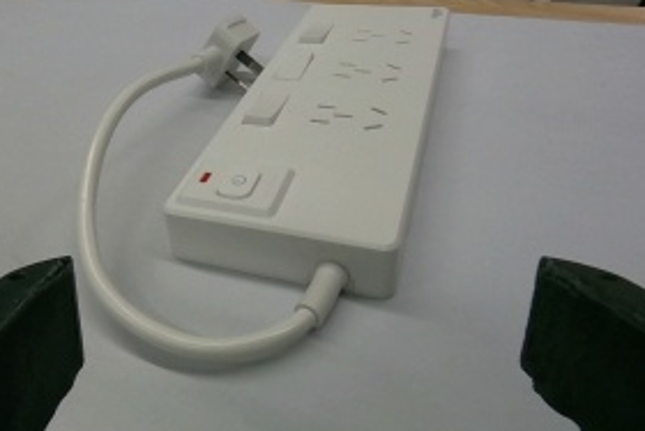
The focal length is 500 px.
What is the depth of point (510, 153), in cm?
22.7
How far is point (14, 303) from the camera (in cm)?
7.5
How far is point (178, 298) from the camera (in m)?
0.183
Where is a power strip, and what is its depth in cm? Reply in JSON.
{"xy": [291, 199], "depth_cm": 18.0}
